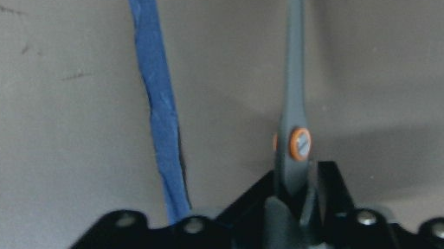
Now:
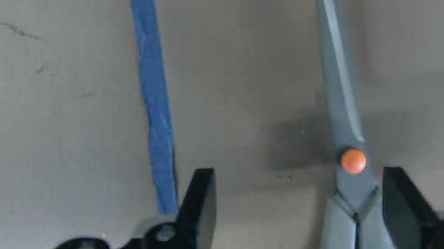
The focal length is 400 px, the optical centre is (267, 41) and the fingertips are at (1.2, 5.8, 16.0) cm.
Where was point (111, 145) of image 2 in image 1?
[109, 130]
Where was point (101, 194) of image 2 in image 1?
[101, 185]
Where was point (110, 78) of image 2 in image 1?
[104, 55]
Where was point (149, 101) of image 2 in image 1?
[148, 80]
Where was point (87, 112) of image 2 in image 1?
[81, 95]
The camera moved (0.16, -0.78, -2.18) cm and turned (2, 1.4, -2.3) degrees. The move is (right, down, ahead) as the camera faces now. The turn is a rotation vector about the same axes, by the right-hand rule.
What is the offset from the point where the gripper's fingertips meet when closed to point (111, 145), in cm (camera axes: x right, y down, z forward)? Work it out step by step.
In image 1: (109, 130)
Lens distortion: small
Without the rotation = (109, 130) rotated by (-2, -1.4, 2.3) degrees = (92, 139)
Shift in x = 92 - 111 = -19 px
Pixels from centre = 92 - 267 = -175 px
Depth = (focal length * move right - pixels from centre * move ahead) / shift = (400 * 0.16 - (-175) * (-2.18)) / (-19) = (64 - 381.5) / (-19) = -317.5 / (-19) = 16.7 cm
Right of the camera = (x - centre x) * depth / focal length = (111 - 267) * 16.7 / 400 = -6.5 cm
Down from the camera = (y - centre y) * depth / focal length = (145 - 41) * 16.7 / 400 = 4.3 cm
From the fingertips = (right, down, depth) - fingertips = (-6.5, 4.3, 16.7) - (1.2, 5.8, 16.0) = (-7.7, -1.5, 0.7) cm
Would the fingertips close on that exact spot? no
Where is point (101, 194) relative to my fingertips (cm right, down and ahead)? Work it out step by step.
In image 1: (101, 185)
Lens distortion: small
Without the rotation = (101, 185) rotated by (-2, -1.4, 2.3) degrees = (81, 195)
Shift in x = 81 - 101 = -20 px
Pixels from centre = 81 - 267 = -186 px
Depth = (focal length * move right - pixels from centre * move ahead) / shift = (400 * 0.16 - (-186) * (-2.18)) / (-20) = (64 - 405.48) / (-20) = -341.48 / (-20) = 17.1 cm
Right of the camera = (x - centre x) * depth / focal length = (101 - 267) * 17.1 / 400 = -7.1 cm
Down from the camera = (y - centre y) * depth / focal length = (194 - 41) * 17.1 / 400 = 6.5 cm
From the fingertips = (right, down, depth) - fingertips = (-7.1, 6.5, 17.1) - (1.2, 5.8, 16.0) = (-8.3, 0.7, 1.1) cm
Would the fingertips close on that exact spot? no
